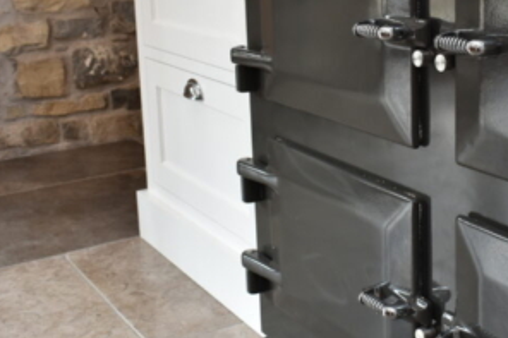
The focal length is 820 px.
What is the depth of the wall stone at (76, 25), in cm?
301.8
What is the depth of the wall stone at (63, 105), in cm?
304.2
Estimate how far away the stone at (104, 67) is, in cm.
308.8
